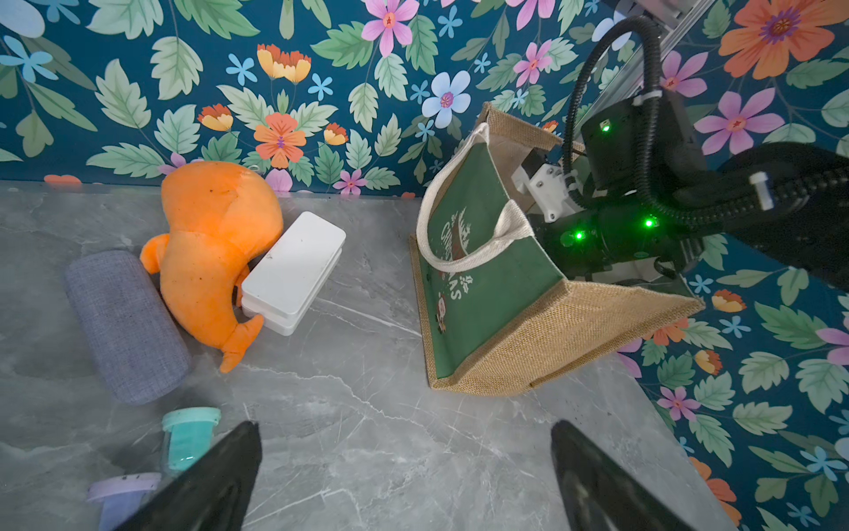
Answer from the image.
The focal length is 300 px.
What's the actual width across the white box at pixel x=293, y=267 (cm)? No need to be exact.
7 cm, roughly.
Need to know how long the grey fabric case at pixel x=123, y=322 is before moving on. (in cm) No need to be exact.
15 cm or so.
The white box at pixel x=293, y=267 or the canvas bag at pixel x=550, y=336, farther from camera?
The white box sits farther back.
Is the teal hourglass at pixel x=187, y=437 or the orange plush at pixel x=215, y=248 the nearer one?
I'd say the teal hourglass.
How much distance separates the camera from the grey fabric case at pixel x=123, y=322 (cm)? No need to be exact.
Maybe 27 cm.
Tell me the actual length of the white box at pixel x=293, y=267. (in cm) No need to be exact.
14 cm, roughly.
